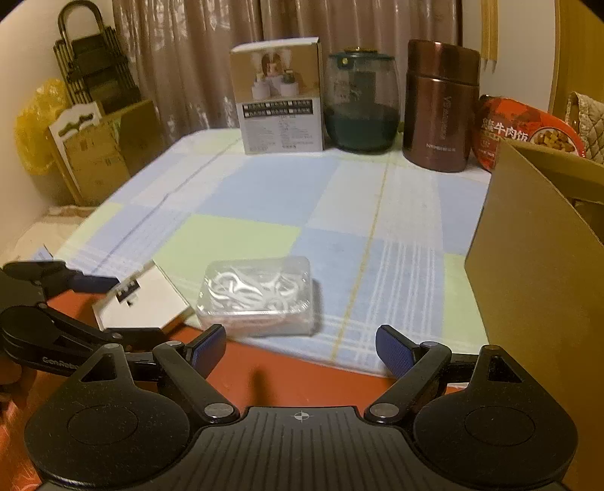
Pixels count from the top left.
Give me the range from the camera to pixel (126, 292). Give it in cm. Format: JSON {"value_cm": 24.6}
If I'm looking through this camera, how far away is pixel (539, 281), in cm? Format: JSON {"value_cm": 11.7}
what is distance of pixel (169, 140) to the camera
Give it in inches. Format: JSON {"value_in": 60.5}
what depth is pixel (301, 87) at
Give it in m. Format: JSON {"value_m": 0.358}
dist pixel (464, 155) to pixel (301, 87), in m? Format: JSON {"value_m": 0.262}
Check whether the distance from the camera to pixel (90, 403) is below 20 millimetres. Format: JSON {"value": false}
